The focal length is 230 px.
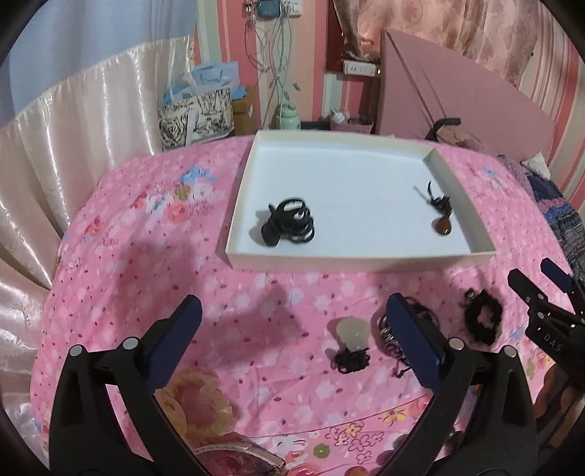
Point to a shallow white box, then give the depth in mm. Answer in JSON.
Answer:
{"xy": [329, 261], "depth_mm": 206}

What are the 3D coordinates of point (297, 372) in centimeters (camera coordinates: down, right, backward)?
(11.7, 0.4, -16.4)

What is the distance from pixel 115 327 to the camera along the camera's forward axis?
0.551 ft

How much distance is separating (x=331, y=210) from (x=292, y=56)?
0.839 m

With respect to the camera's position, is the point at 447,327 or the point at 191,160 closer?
the point at 447,327

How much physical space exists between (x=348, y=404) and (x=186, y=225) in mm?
260

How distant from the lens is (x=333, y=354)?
174 millimetres

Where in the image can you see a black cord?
(441, 227)

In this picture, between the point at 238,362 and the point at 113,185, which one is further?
the point at 113,185

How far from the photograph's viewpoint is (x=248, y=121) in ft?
2.501

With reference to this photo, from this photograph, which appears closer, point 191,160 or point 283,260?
point 283,260

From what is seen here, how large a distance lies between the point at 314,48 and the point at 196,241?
36.39 inches

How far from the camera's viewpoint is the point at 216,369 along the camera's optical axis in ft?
0.532

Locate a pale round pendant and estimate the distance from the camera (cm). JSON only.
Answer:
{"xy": [352, 331], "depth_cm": 18.2}

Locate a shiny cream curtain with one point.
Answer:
(73, 147)

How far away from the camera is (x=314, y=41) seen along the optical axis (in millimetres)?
677

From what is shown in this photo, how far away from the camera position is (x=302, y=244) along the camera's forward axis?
0.806 ft

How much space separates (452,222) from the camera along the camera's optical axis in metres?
0.270

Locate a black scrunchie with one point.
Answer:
(483, 320)

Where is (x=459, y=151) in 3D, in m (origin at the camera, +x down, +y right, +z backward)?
(-0.196, 0.399, -0.404)

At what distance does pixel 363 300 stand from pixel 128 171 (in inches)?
17.64

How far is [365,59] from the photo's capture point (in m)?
0.743
